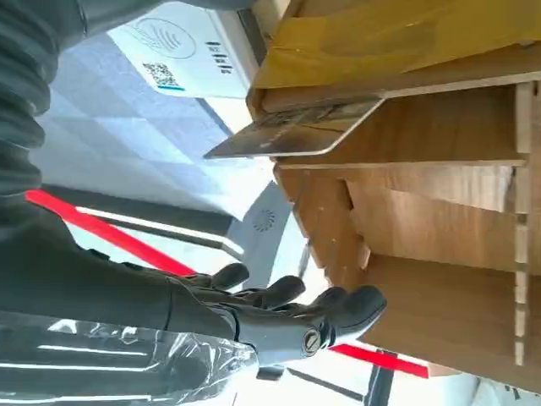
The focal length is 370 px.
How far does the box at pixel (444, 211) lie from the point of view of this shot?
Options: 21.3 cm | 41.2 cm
21.3 cm
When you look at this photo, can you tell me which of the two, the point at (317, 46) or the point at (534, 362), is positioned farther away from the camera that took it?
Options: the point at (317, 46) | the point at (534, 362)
the point at (534, 362)
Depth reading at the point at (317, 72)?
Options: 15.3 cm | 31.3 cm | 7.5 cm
15.3 cm
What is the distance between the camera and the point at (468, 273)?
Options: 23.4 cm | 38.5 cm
23.4 cm
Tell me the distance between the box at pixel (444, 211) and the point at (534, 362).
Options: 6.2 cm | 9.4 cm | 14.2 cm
9.4 cm
